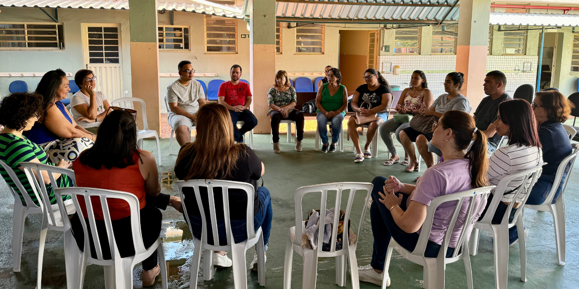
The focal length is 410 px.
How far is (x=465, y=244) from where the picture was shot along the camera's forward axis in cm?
211

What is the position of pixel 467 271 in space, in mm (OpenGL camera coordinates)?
(920, -654, -2137)

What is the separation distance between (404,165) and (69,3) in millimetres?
7325

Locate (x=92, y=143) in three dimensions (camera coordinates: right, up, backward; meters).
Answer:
(-1.68, 0.01, -3.53)

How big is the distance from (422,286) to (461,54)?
617 centimetres

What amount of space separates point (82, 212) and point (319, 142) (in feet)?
14.5

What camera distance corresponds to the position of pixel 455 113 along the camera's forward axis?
2.11m

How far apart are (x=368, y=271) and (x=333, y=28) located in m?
9.21

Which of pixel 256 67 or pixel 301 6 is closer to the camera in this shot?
pixel 256 67

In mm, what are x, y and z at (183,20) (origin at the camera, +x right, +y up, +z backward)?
(-2531, 2964, -9930)

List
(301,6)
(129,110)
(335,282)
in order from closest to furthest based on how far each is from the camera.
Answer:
(335,282) → (129,110) → (301,6)

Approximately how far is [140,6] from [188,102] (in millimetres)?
2169

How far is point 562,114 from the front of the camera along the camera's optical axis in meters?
2.82

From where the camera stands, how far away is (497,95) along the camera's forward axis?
409cm

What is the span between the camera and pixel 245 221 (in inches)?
85.1

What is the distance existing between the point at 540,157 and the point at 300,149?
3748mm

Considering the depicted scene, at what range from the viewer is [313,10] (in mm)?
8953

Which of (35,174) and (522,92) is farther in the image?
(522,92)

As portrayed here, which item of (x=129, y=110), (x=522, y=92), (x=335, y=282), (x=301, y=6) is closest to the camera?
(x=335, y=282)

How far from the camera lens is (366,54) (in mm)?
11641

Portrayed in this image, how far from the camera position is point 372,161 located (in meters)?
5.41

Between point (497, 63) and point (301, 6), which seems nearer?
point (301, 6)

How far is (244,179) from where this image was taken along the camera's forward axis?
2160 mm
